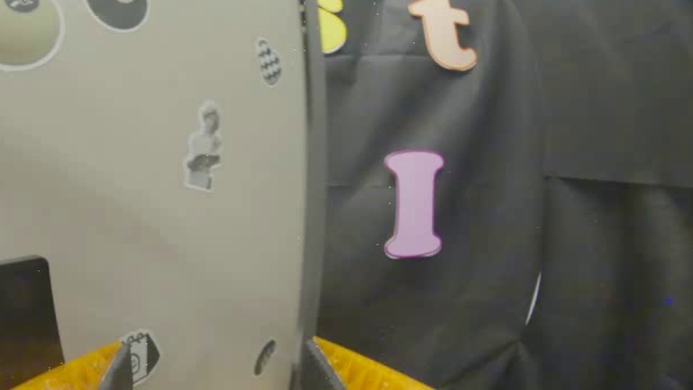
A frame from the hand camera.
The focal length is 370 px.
[request] the depth at the surface at (333, 236)? Measure in m. Roughly is fine.
[reply] 1.02
[request] Estimate, in the real 3D scene, the distance from the surface at (462, 76) to the surface at (333, 236). Measure in m. Roughly is fine.
[reply] 0.67
[request] Camera distance of the surface at (482, 37)? Measure in m. Roughly is fine.
[reply] 1.03
[request] Say the depth of the surface at (458, 286). Measure in m. Roughly is fine.
[reply] 1.07
[request] Depth reading at the surface at (417, 254)? Measure in m. Roughly is fine.
[reply] 1.04
